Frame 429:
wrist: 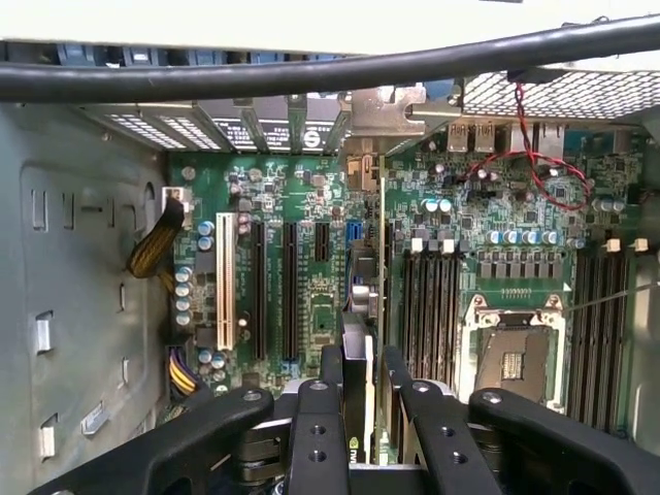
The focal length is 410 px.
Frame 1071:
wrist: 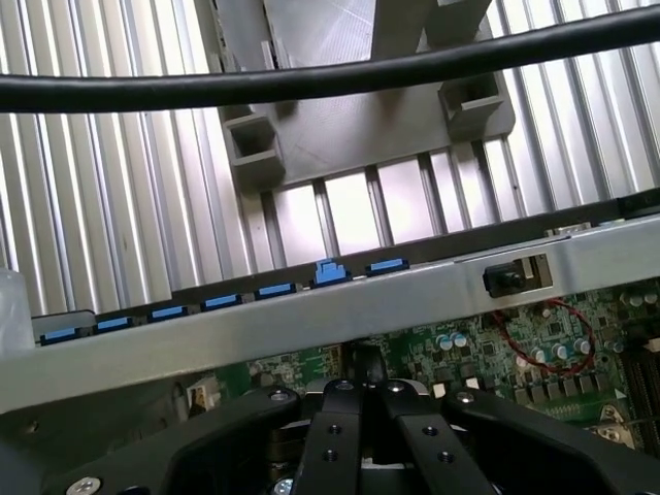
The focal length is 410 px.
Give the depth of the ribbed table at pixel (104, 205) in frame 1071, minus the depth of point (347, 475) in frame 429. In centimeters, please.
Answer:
23.2
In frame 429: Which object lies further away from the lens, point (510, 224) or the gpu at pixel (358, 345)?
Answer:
point (510, 224)
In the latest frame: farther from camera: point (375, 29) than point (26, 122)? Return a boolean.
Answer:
false
